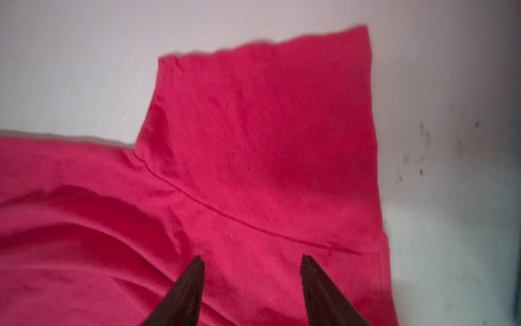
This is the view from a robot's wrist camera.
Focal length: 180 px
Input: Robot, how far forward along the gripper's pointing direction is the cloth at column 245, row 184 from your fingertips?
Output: 7.6 centimeters
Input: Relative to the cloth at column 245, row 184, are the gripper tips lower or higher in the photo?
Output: lower
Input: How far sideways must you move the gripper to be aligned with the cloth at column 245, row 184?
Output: left: 0.4 centimeters
